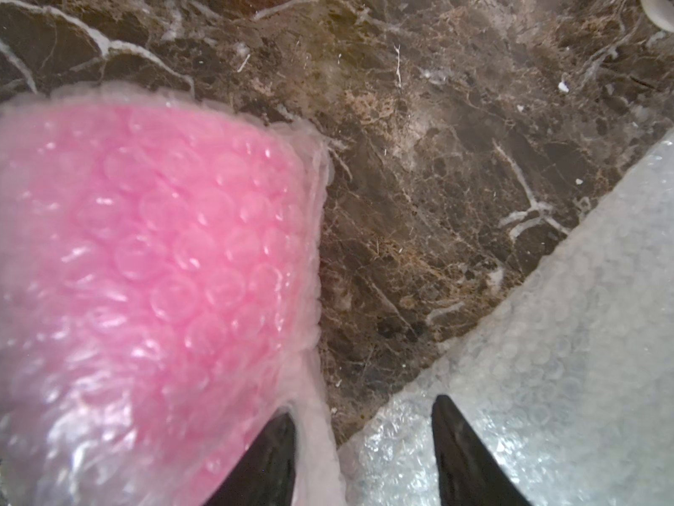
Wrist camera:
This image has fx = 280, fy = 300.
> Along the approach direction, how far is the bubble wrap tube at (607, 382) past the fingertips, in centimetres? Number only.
4.1
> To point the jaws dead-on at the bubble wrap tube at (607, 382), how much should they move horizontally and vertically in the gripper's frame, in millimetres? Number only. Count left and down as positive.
[-124, 33]
